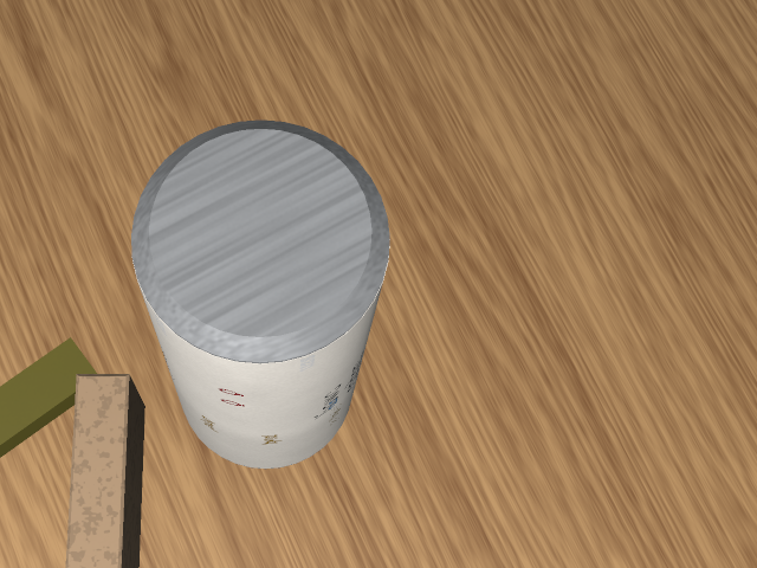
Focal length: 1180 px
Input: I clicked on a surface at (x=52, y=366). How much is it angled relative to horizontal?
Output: 0°
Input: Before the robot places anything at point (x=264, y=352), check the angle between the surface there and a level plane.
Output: 45°
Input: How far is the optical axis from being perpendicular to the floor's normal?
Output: 71°
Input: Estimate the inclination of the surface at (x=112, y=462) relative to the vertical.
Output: 90°
